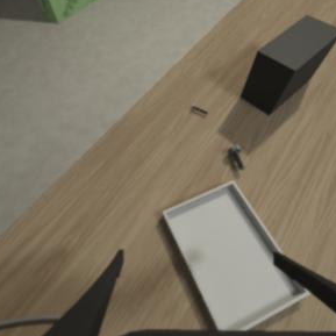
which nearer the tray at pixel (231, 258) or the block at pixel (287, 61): the tray
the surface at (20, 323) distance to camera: 7.3 in
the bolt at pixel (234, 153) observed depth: 10.1 in
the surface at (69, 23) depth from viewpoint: 69.3 in
